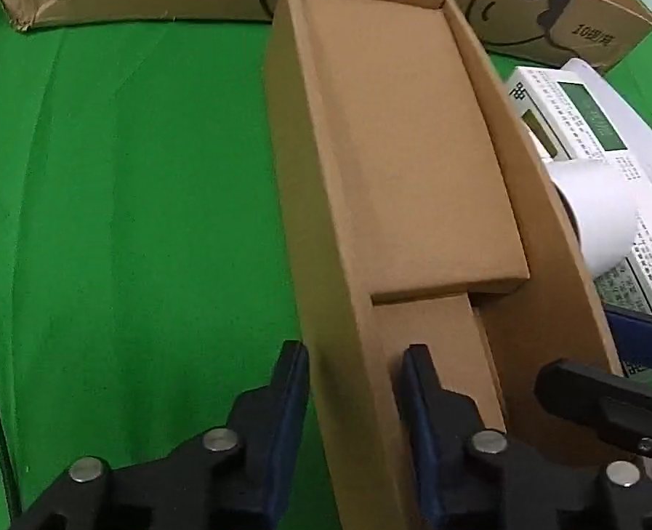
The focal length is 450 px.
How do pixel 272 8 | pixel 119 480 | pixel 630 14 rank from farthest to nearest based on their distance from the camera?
pixel 630 14, pixel 272 8, pixel 119 480

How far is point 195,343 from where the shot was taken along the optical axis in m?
0.145

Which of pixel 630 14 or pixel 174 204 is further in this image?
pixel 630 14

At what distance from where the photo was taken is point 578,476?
67 mm

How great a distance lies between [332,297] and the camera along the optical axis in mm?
122

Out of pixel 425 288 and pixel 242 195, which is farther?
pixel 242 195

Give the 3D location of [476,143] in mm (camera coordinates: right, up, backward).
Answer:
(58, 47, -162)

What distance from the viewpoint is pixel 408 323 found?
0.145 m

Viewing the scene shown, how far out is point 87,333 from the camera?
0.135 m

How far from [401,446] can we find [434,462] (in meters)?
0.020

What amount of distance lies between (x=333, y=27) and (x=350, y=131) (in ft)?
0.170

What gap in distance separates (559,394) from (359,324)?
7.0cm

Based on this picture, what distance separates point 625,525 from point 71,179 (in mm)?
195

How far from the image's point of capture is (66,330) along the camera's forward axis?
0.435 feet

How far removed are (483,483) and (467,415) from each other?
0.063ft

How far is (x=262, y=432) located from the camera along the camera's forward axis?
84 mm

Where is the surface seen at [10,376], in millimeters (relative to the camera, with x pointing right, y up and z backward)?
(-107, -39, -120)

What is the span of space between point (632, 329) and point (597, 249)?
0.120 feet

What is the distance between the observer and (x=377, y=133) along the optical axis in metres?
0.153

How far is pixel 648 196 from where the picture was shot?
192 millimetres

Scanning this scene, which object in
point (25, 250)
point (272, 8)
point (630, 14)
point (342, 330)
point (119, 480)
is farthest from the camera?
point (630, 14)

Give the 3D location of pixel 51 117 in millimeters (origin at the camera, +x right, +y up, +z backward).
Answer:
(-121, 62, -161)
